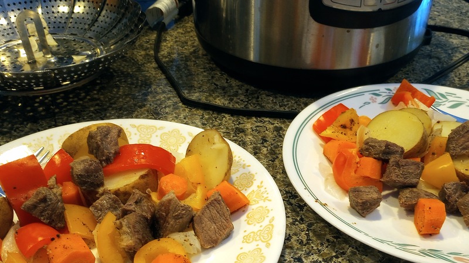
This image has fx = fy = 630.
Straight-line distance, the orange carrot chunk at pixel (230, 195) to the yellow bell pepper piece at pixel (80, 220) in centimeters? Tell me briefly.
Straight line: 10.9 centimeters.
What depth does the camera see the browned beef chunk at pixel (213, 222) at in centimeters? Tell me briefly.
That's 44.1 centimeters.
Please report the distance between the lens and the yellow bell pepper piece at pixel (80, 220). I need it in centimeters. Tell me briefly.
Close to 44.6 centimeters.
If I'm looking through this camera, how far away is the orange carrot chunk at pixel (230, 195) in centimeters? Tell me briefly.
About 46.3 centimeters from the camera.
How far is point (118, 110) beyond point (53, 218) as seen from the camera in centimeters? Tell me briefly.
Roughly 19.1 centimeters farther from the camera.
